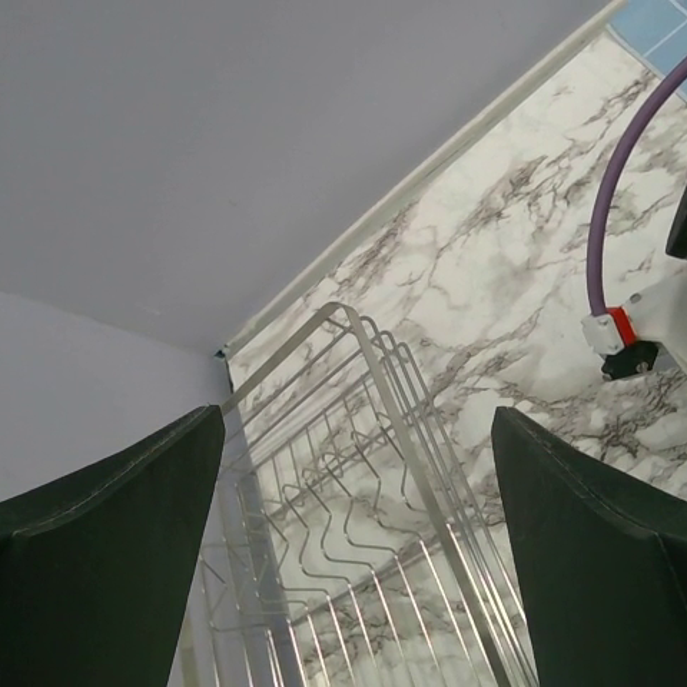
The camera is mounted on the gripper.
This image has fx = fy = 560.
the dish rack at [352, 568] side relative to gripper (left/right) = left
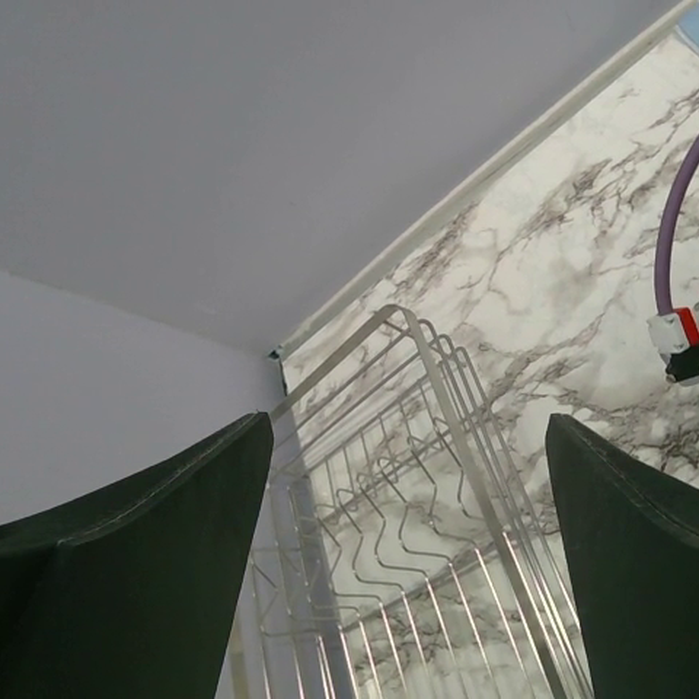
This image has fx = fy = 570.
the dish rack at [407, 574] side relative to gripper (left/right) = left
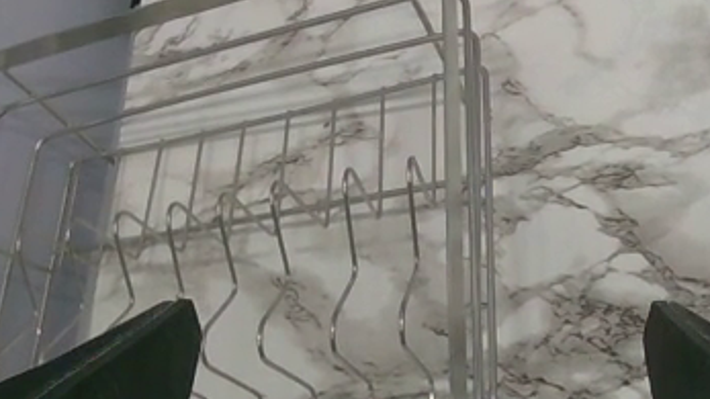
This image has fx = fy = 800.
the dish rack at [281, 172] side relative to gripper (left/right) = left
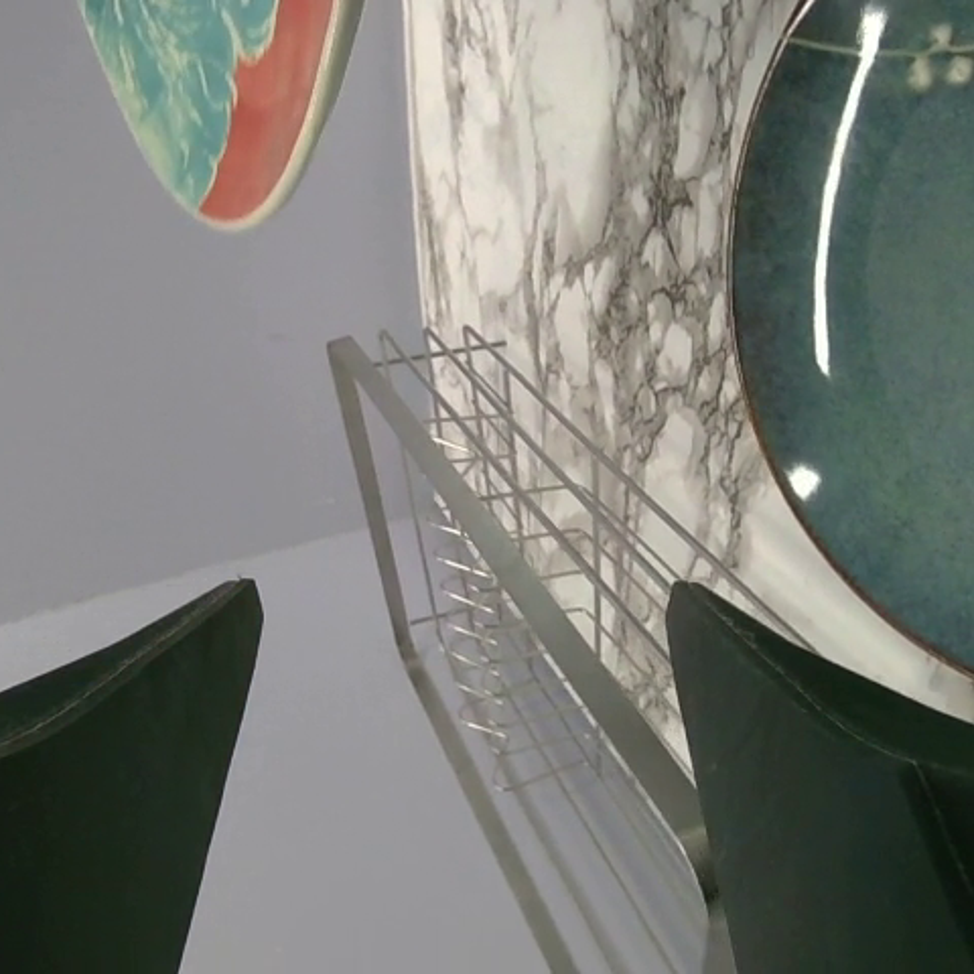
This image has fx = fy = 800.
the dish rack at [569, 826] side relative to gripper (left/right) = right
